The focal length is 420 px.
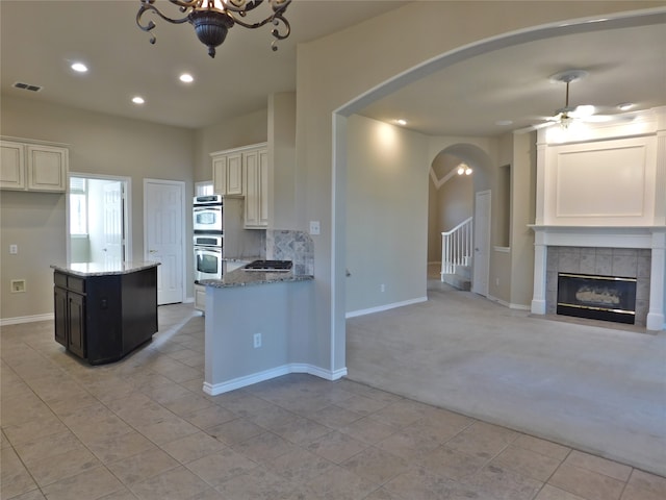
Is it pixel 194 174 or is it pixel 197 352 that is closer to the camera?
pixel 197 352

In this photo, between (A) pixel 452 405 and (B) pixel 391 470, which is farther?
(A) pixel 452 405

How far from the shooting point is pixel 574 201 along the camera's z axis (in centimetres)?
621

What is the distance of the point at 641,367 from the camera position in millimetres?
4047

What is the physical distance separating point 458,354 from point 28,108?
632cm

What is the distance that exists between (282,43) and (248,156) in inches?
87.1

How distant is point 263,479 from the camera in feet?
7.19

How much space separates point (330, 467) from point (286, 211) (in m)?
3.44

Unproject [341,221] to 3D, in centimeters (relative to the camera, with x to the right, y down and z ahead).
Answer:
(8, -25, 365)

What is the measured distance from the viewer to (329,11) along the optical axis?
3256 mm

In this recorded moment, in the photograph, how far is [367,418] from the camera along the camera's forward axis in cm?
291

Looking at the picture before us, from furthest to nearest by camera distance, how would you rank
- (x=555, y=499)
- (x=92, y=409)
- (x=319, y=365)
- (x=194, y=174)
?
(x=194, y=174) → (x=319, y=365) → (x=92, y=409) → (x=555, y=499)

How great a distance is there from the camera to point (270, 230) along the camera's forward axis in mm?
4648

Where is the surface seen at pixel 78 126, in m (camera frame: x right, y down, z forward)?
(-3.69, -1.79, 6.10)

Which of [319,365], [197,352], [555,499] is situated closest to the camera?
[555,499]

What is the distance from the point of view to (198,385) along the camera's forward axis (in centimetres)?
350

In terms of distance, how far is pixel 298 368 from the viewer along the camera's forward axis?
3832mm

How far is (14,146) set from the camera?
5.32m

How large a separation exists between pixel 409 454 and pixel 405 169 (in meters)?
5.22

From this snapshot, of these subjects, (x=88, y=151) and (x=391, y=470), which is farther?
(x=88, y=151)

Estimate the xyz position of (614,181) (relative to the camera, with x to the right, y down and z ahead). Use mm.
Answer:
(3951, -957, 5895)

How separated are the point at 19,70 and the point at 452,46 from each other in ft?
15.1

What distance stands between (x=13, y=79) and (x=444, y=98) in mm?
5086
